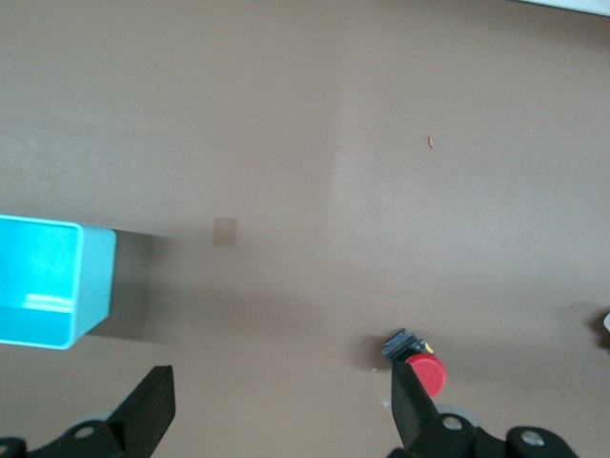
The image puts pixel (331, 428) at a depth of 0.390 m.
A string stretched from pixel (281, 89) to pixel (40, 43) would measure 0.248 m.
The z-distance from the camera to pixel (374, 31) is 0.376 m.
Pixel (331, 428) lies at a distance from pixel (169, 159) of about 0.329 m.
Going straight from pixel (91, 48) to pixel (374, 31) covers 0.289 m.
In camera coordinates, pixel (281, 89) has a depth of 0.377 m.
